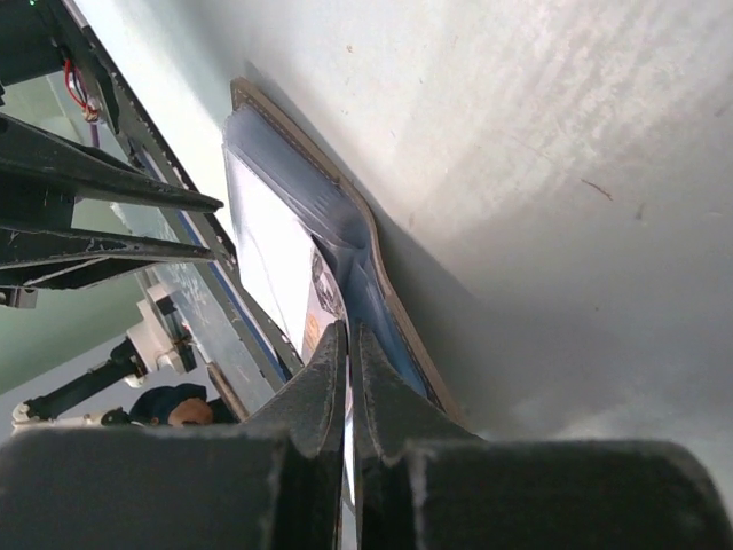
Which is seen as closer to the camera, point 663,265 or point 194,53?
point 663,265

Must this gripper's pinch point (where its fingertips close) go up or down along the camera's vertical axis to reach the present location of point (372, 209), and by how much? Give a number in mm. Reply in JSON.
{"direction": "up", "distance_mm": 37}

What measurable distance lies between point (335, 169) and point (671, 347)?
0.103 metres

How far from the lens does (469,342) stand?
5.54 inches

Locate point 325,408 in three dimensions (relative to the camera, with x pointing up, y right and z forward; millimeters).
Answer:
(-22, -7, 83)

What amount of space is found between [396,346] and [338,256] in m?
0.031

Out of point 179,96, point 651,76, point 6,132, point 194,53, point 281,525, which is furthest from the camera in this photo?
point 179,96

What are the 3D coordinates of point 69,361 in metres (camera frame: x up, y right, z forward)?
(-0.329, -1.131, 1.841)

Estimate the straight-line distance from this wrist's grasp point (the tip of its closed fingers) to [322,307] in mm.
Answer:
16

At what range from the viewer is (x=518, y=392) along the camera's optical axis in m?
0.133

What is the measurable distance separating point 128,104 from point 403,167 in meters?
0.314

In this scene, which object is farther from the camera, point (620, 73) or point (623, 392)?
point (623, 392)

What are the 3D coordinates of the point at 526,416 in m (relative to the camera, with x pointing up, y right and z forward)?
(-0.039, 0.044, 0.136)

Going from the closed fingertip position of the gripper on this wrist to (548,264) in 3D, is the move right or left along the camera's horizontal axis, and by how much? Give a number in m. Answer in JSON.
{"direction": "right", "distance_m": 0.042}

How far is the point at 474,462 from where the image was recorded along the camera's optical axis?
0.032m

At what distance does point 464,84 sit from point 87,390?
1103 millimetres

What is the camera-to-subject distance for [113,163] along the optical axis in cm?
21.5

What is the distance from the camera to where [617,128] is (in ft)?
0.253

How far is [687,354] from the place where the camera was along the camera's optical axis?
3.39 inches

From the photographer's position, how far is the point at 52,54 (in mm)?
401

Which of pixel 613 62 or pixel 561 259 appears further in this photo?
pixel 561 259

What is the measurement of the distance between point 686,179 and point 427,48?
55mm

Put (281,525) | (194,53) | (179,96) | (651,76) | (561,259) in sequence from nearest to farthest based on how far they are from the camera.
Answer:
(281,525)
(651,76)
(561,259)
(194,53)
(179,96)

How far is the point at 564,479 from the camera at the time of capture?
0.032 meters

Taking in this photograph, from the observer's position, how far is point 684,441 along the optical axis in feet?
0.313

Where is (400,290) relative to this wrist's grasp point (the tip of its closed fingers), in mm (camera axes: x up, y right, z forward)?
(12, 16, 10)
